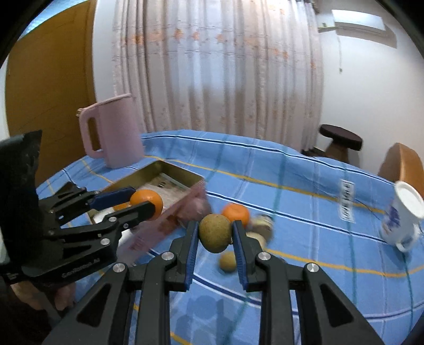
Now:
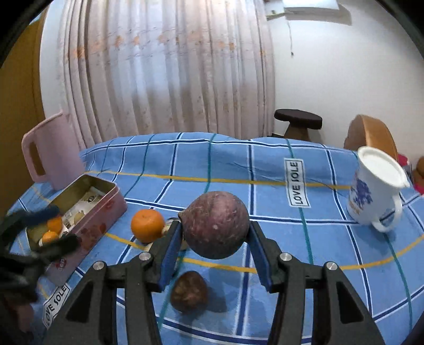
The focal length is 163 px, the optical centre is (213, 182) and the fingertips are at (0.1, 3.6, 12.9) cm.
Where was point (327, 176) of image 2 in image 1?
[370, 200]
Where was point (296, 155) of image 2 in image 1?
[349, 178]
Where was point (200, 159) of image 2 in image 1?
[274, 166]
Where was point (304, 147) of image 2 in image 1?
[355, 173]
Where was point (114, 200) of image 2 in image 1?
[199, 190]
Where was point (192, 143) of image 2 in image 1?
[267, 151]
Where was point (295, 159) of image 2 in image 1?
[348, 181]
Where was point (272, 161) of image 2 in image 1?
[331, 179]
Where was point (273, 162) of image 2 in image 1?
[331, 180]
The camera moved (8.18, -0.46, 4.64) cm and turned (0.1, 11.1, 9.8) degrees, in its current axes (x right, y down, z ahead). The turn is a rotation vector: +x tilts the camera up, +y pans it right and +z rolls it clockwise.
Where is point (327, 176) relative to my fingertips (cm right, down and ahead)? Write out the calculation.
In image 1: (370, 200)
Lens distortion: too large to triangulate
Estimated depth ≈ 23.9 cm
Right of the camera ≈ 20.3 cm
Down from the camera ≈ -1.1 cm
Offset = (right, down, depth) − fingertips = (20.3, -1.1, 23.9) − (0.1, 3.6, 12.9) = (20.2, -4.7, 11.0) cm
Between the fingers? no
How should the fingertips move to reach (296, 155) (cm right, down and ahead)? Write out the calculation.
In image 1: (349, 178)
Lens distortion: too large to triangulate
Estimated depth ≈ 26.2 cm
Right of the camera ≈ 14.9 cm
Down from the camera ≈ -4.9 cm
Offset = (right, down, depth) − fingertips = (14.9, -4.9, 26.2) − (0.1, 3.6, 12.9) = (14.8, -8.5, 13.3) cm
Between the fingers? no
